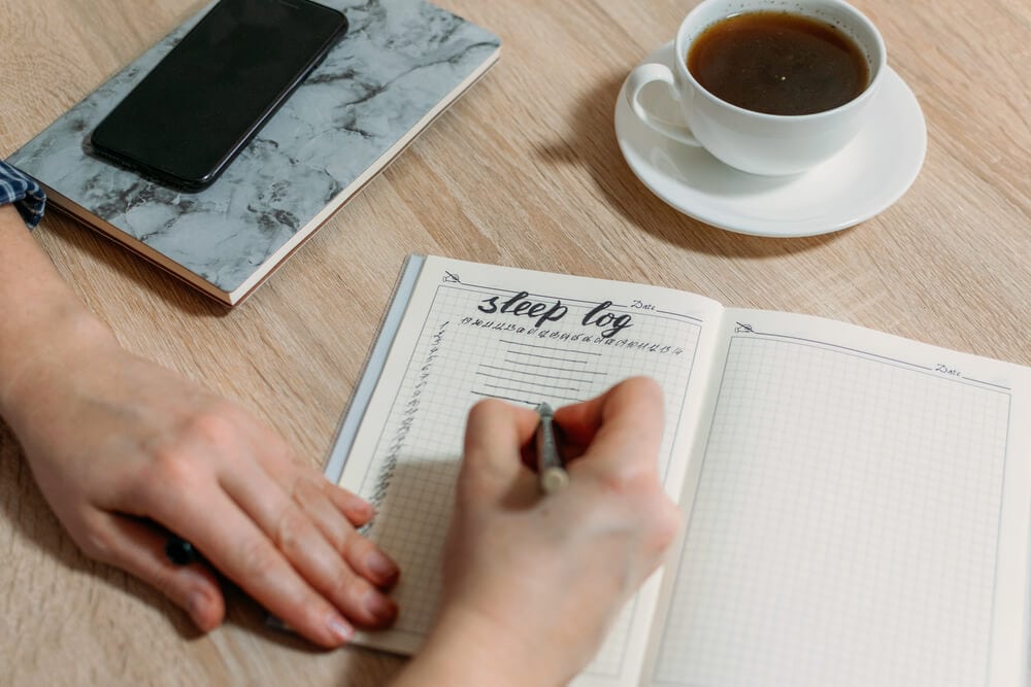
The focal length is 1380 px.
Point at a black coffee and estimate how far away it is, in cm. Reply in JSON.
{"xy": [777, 63], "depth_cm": 68.5}
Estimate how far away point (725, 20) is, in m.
0.696
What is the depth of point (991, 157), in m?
0.715
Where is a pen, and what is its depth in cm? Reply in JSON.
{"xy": [549, 453], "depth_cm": 56.1}
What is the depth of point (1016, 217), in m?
0.693
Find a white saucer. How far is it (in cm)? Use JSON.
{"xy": [779, 197], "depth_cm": 68.6}
